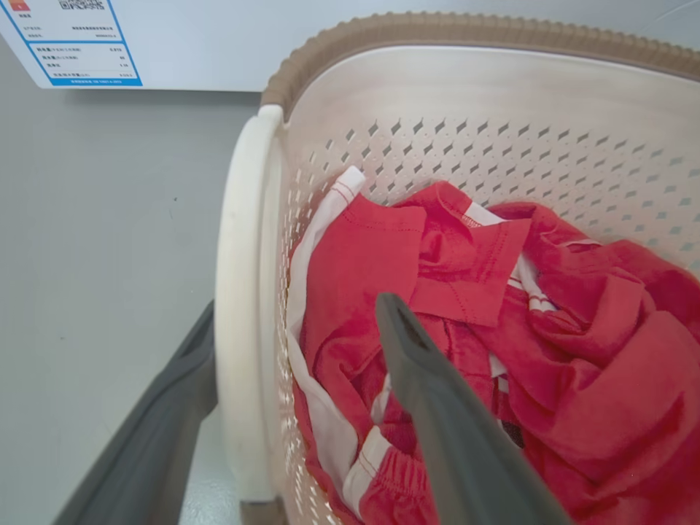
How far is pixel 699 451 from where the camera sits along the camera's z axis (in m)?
0.158

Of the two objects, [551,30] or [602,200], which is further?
[602,200]

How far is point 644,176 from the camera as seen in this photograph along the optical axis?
0.209 meters

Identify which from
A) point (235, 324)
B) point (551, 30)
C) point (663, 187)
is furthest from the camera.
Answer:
point (663, 187)

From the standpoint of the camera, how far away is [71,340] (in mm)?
186

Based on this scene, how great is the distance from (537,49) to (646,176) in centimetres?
11.2

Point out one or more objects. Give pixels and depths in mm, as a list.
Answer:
- blue-bordered label (79,44): 183 mm

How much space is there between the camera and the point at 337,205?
0.606ft

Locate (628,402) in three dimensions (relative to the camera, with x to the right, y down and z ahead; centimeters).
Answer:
(12.7, 6.4, 16.5)

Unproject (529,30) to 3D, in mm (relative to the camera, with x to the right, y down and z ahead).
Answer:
(71, -92, 147)

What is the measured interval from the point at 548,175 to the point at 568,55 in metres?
0.076

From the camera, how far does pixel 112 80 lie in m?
0.207

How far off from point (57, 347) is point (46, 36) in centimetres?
17.4

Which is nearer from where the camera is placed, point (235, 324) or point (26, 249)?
point (235, 324)

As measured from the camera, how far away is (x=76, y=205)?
21.3 centimetres

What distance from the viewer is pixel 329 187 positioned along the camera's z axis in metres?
0.185

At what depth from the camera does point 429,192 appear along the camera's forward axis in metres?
0.204

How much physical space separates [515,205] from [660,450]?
145 millimetres
